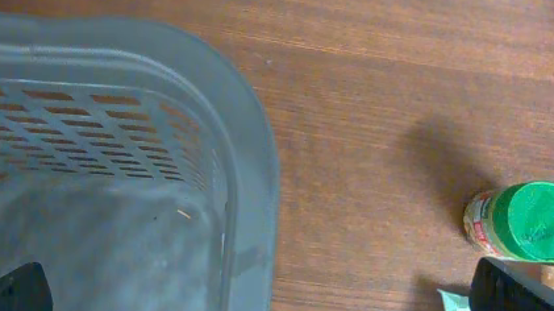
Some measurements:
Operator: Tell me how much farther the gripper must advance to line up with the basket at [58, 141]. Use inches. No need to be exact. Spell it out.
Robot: Eight inches
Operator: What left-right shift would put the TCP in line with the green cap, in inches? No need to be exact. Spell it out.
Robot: Nine inches right
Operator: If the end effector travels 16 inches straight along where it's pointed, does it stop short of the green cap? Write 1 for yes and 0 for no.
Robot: 0
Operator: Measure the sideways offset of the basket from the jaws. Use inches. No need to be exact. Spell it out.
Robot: Six inches left
